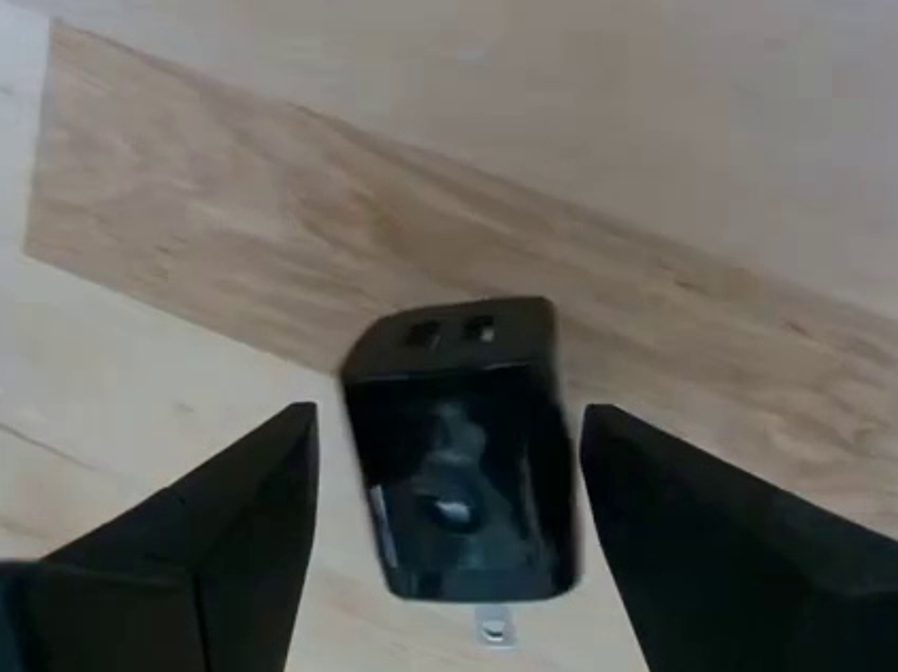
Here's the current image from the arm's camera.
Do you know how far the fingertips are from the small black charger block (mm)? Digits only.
16

